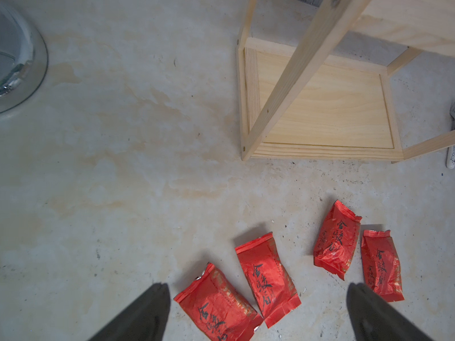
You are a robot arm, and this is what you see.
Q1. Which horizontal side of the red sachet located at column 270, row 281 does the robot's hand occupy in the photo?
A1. left

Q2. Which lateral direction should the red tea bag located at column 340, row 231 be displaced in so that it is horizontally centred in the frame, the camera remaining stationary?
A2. left

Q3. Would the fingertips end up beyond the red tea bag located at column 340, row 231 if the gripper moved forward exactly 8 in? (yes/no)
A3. yes

